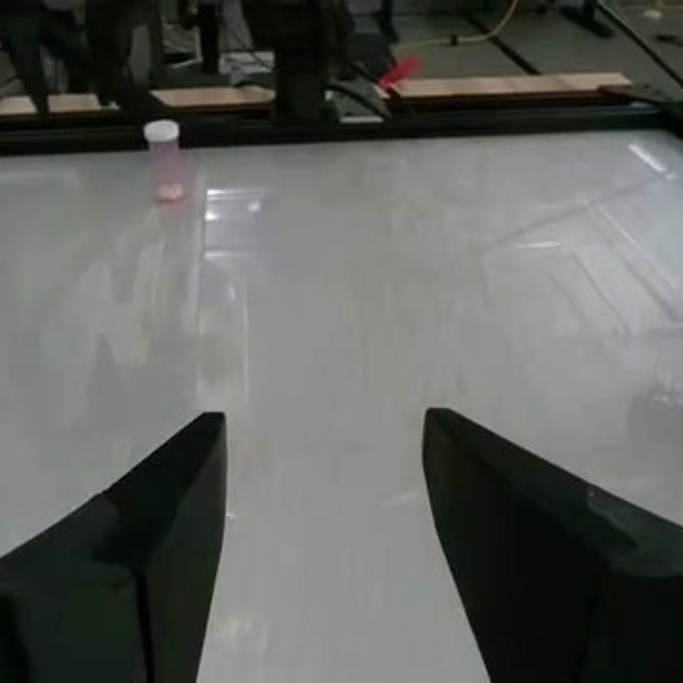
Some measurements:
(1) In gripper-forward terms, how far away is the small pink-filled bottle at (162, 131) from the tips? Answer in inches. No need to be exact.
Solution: 17
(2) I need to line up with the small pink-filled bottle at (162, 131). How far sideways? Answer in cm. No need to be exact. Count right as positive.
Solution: -10
